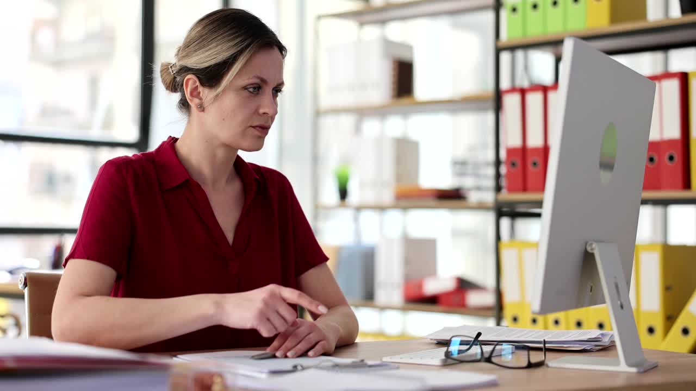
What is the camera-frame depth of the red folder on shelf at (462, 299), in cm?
342.4
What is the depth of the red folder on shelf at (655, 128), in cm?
267.4
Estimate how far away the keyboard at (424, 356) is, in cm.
127.7
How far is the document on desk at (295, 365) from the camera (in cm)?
117.3
